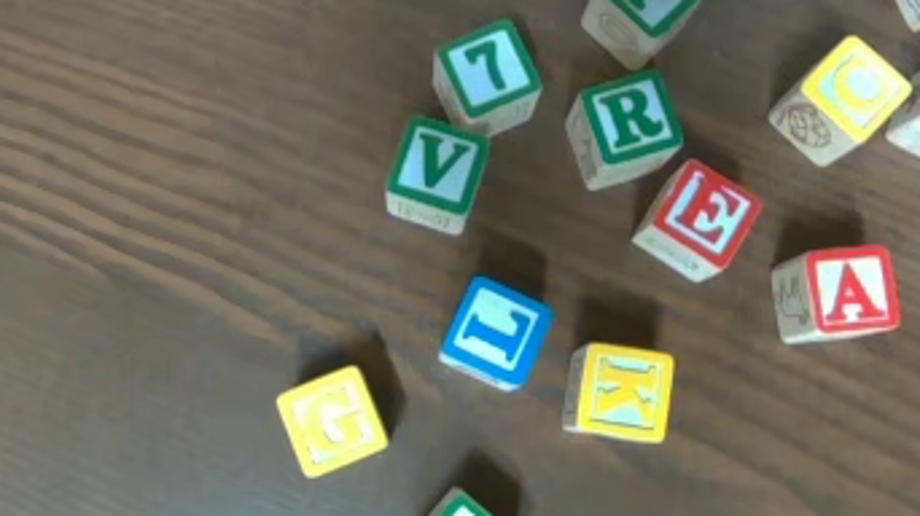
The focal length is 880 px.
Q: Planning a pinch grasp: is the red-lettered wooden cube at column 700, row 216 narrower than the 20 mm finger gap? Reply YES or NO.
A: NO.
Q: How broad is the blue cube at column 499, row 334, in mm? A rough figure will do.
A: The true width of the blue cube at column 499, row 334 is 30 mm.
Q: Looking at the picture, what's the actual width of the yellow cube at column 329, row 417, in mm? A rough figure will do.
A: Side to side, the width of the yellow cube at column 329, row 417 is about 30 mm.
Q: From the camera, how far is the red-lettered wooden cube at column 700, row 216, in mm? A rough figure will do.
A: Looking through the camera, the red-lettered wooden cube at column 700, row 216 is about 302 mm away.
